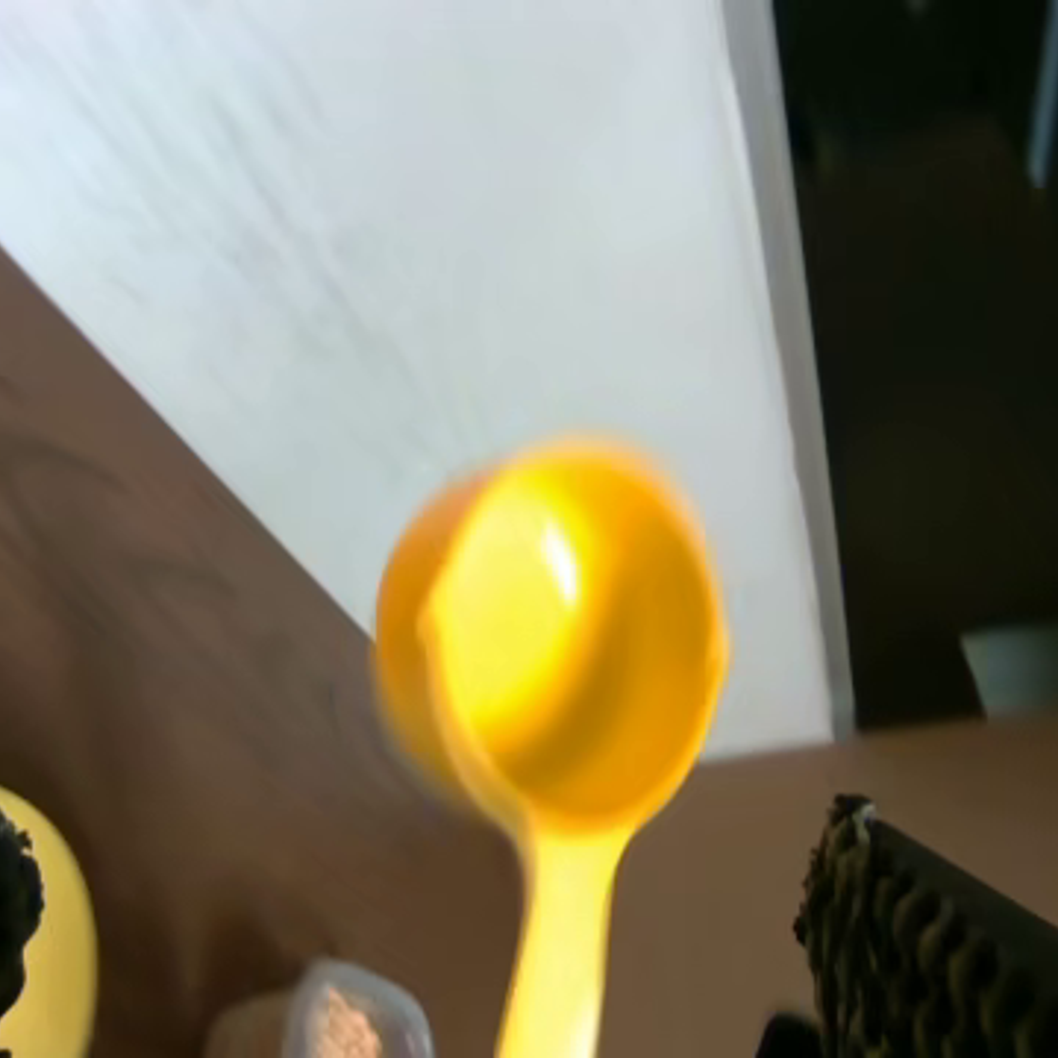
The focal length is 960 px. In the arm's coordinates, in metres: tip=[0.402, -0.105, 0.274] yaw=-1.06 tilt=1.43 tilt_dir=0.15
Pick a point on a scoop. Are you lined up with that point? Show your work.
Scoop: at (551, 618)
Going straight down, the gripper lands: left of the picture
Gap right in the picture ≈ 0.051 m
Gap up in the picture ≈ 0.064 m
Picture right, in the arm's axes = (cos(yaw), sin(yaw)) = (cos(-1.06), sin(-1.06)) = (0.489, -0.872)
Picture up, in the arm's axes = (-sin(yaw), cos(yaw)) = (0.872, 0.489)
Move = gap right · picture right + gap up · picture up = 0.051 · (0.489, -0.872) + 0.064 · (0.872, 0.489) = (0.081, -0.013) m
New position = tip + move = (0.402, -0.105) + (0.081, -0.013) = (0.483, -0.118) m
Length of the move = √(0.081² + (-0.013)²) = 0.082 m
Lined up (within 0.02 m)? 0.082 ≥ 0.02, so no
